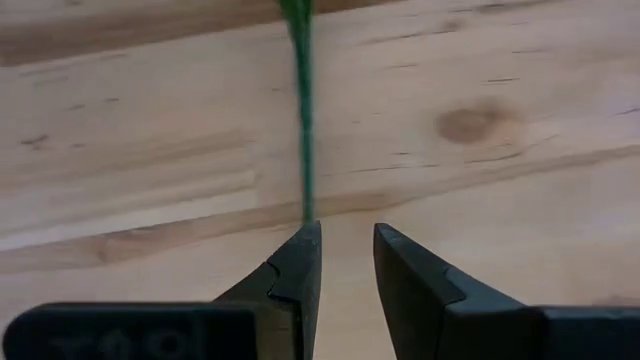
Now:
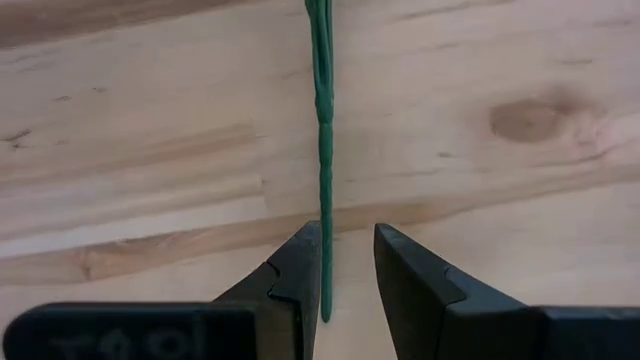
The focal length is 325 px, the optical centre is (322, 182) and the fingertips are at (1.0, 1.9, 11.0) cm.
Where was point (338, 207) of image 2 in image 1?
[317, 197]
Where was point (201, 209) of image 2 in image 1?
[202, 201]
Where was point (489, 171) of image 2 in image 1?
[437, 166]
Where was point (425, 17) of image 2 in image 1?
[386, 42]
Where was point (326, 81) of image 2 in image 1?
[307, 93]
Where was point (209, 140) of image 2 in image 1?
[207, 143]
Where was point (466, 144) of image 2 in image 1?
[418, 145]
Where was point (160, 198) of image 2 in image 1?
[167, 192]
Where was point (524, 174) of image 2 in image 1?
[463, 168]
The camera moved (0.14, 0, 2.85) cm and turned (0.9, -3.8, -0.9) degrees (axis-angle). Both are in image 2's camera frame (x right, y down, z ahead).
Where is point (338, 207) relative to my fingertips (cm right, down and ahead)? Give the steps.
In image 1: (317, 197)
Lens distortion: small
Corrected for the turn = (317, 197) rotated by (-0.9, 3.8, 0.9) degrees = (338, 202)
Parallax in y = 202 − 207 = -5 px, too small to triangulate
Estimated depth ≈ 12.7 cm
Right of the camera = (x − centre x) × depth / focal length = (338 − 322) × 12.7 / 325 = 0.6 cm
Down from the camera = (y − centre y) × depth / focal length = (207 − 182) × 12.7 / 325 = 1.0 cm
From the fingertips = (right, down, depth) − fingertips = (0.6, 1.0, 12.7) − (1.0, 1.9, 11.0) = (-0.4, -0.9, 1.7) cm
Would the fingertips close on that exact spot? no
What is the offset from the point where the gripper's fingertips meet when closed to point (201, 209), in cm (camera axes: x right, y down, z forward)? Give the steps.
In image 1: (202, 201)
Lens distortion: small
Corrected for the turn = (202, 201) rotated by (-0.9, 3.8, 0.9) degrees = (226, 204)
Parallax in x = 226 − 201 = 25 px
Pixels from centre = 226 − 322 = -96 px
Depth = (focal length × move right − pixels from centre × move ahead) / parallax = (325 × 0.14 − (-96) × 2.85) / 25 = (45.5 − (-273.6)) / 25 = 319.1 / 25 = 12.8 cm
Right of the camera = (x − centre x) × depth / focal length = (201 − 322) × 12.8 / 325 = -4.8 cm
Down from the camera = (y − centre y) × depth / focal length = (209 − 182) × 12.8 / 325 = 1.1 cm
From the fingertips = (right, down, depth) − fingertips = (-4.8, 1.1, 12.8) − (1.0, 1.9, 11.0) = (-5.8, -0.8, 1.8) cm
Would the fingertips close on that exact spot? no
